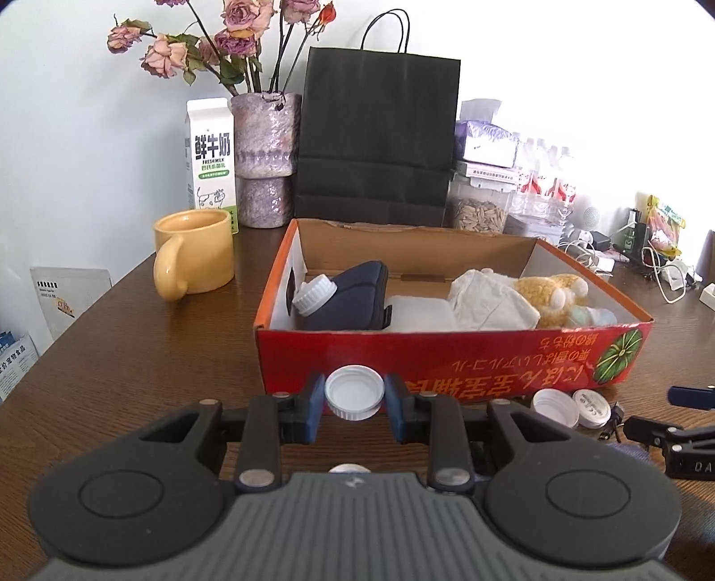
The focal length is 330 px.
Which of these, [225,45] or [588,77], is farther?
[588,77]

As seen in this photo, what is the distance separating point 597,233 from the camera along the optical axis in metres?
0.652

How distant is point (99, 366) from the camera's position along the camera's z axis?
229 mm

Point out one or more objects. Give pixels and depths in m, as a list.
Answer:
- red cardboard box [447, 358]: 0.196 m
- yellow mug [195, 255]: 0.328 m
- white-capped bottle [353, 297]: 0.267 m
- white bottle cap [354, 391]: 0.136 m
- yellow plush toy [554, 295]: 0.257 m

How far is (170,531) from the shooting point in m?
0.039

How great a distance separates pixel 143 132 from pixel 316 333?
717mm

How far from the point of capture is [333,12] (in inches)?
12.48

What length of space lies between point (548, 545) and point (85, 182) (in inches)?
38.89

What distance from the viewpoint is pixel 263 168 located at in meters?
0.510

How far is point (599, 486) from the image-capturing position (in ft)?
0.150

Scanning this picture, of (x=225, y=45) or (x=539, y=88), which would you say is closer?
(x=225, y=45)

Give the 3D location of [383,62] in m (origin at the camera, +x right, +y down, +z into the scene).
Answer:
(0.046, -0.389, 0.449)

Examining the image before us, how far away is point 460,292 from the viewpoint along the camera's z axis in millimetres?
309

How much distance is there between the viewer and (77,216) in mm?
655

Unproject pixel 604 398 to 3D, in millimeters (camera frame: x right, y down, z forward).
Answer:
(230, 93, 235)

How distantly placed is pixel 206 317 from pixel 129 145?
59.0 cm

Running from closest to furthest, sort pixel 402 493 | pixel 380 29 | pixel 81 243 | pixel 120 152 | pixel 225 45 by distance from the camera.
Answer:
1. pixel 402 493
2. pixel 225 45
3. pixel 380 29
4. pixel 120 152
5. pixel 81 243

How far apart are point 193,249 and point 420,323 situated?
24.5 centimetres
